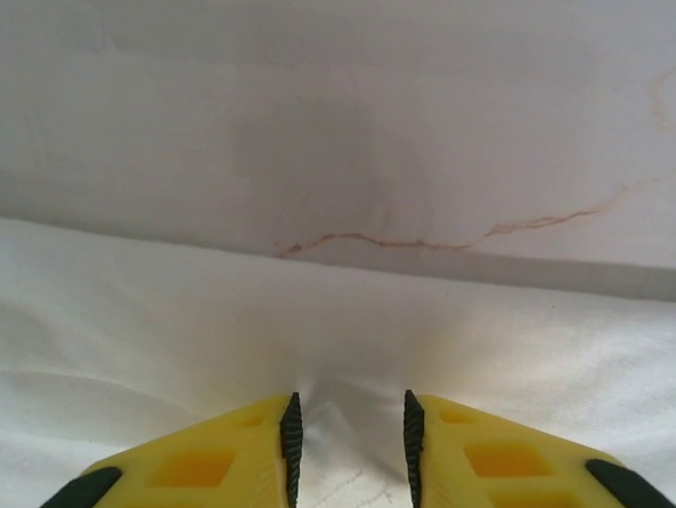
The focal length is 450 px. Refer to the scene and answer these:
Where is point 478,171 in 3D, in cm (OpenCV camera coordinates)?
(3.0, -1.8, 9.5)

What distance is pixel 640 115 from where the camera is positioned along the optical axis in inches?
3.76

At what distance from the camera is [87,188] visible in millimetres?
90

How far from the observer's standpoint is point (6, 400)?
0.322ft

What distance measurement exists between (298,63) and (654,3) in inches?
2.94

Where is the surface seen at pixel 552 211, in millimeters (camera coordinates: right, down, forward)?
(48, -9, 99)

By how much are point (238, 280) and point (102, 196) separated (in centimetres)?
3.2

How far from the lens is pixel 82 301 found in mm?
95

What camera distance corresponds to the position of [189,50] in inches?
3.38

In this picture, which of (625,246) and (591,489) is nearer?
(591,489)

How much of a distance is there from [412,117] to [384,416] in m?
0.068

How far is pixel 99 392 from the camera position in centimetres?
10.0

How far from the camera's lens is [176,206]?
0.092 m

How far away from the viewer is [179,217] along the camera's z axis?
93 millimetres

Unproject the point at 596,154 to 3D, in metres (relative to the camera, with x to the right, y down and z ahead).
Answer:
(0.057, -0.022, 0.097)

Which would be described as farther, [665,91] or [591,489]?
[665,91]

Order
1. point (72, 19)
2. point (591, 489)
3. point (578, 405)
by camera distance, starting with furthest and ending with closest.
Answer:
point (578, 405)
point (72, 19)
point (591, 489)

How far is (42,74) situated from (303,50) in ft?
0.163

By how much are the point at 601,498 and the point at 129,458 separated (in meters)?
0.065

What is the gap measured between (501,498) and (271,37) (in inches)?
3.40

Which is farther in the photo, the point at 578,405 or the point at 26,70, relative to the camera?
the point at 578,405

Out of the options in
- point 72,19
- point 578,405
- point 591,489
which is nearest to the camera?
point 591,489

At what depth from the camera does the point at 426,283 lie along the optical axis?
10.0 centimetres
